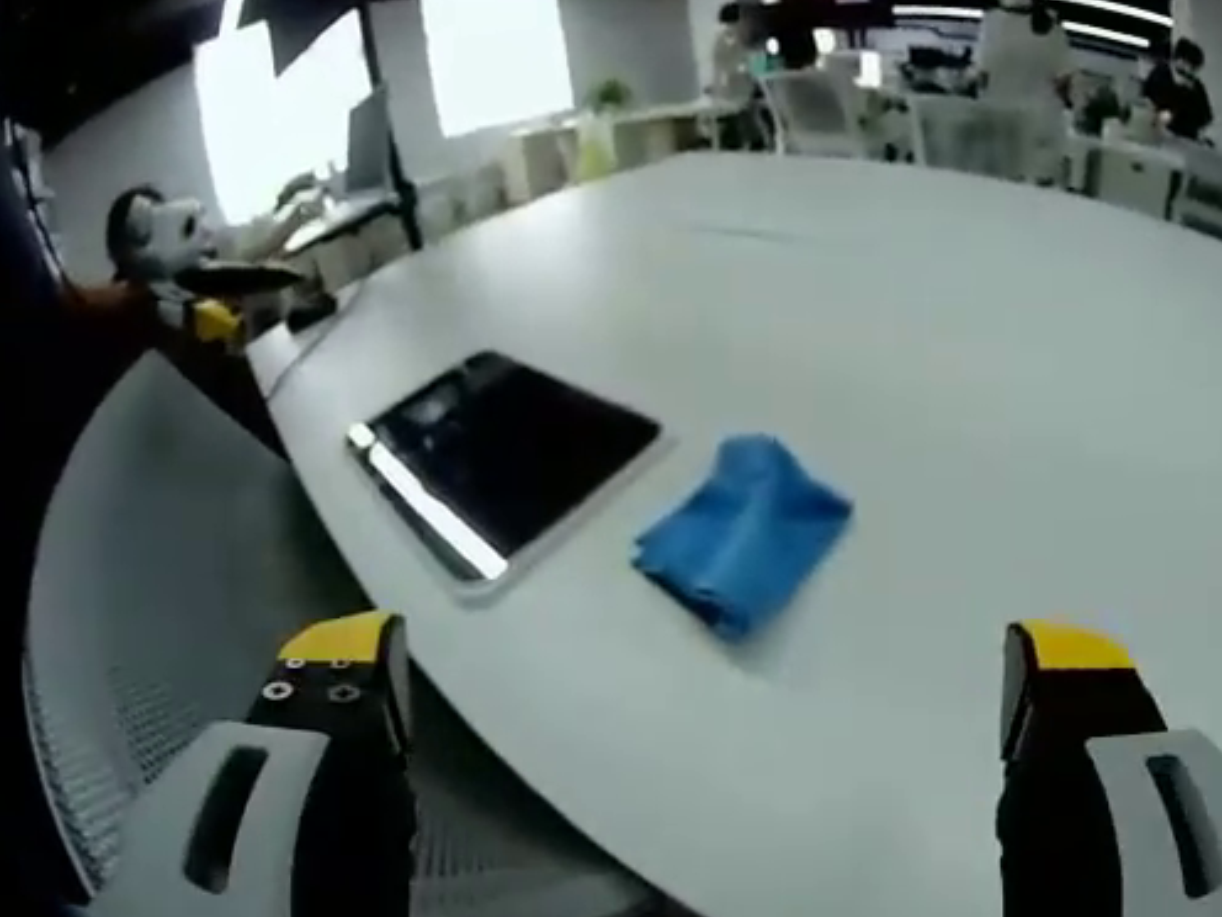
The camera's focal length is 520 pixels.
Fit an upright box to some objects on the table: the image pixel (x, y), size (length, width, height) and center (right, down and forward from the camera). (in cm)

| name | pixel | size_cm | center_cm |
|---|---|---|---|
| blue cloth | [737, 550] | [9.8, 7.4, 2.8] | [6.0, 3.6, 24.0] |

